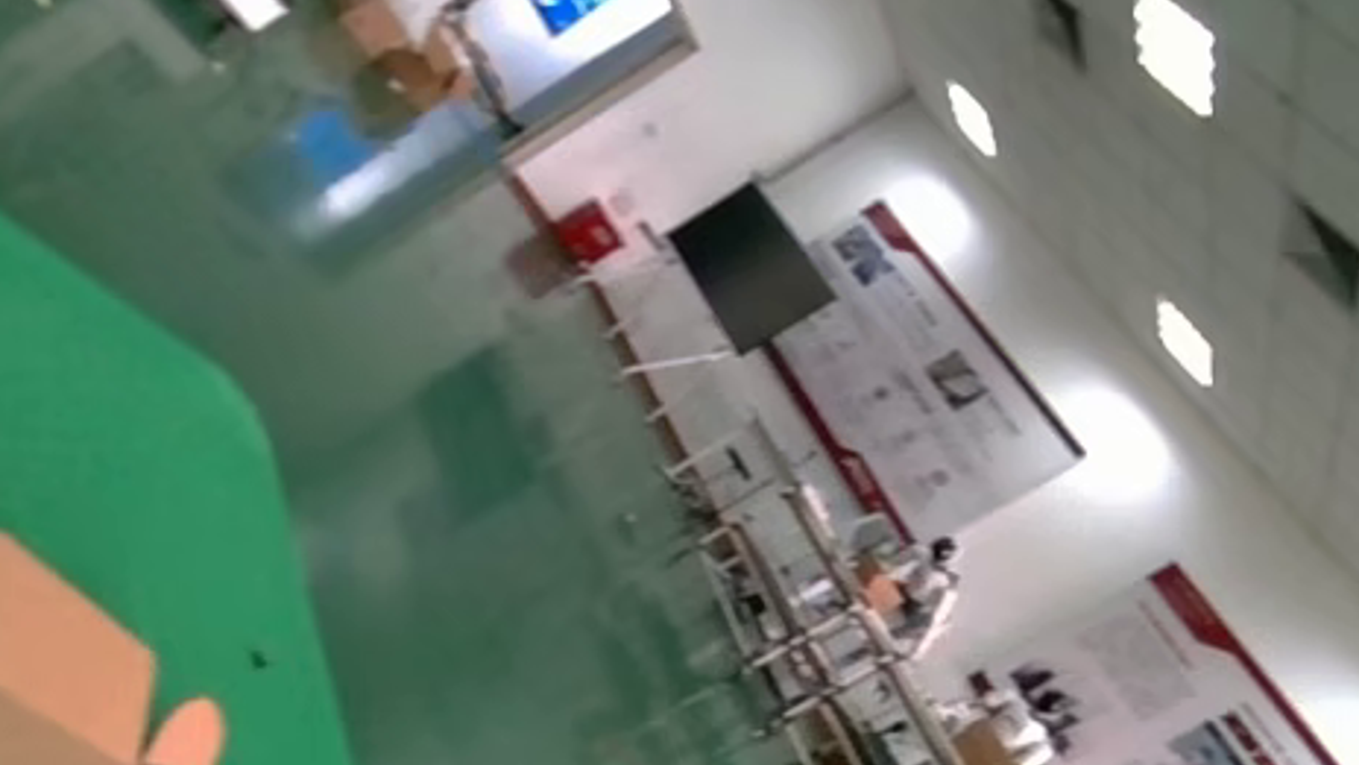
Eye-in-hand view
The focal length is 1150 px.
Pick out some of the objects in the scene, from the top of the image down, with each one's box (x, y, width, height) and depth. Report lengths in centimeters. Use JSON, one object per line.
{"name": "ceiling light", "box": [949, 82, 50, 76], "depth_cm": 658.1}
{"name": "black television screen", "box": [671, 185, 164, 170], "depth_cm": 633.2}
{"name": "red box", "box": [554, 199, 70, 68], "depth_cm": 666.3}
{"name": "wall poster", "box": [770, 205, 314, 334], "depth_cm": 609.5}
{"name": "ceiling light", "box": [1157, 299, 58, 88], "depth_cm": 563.7}

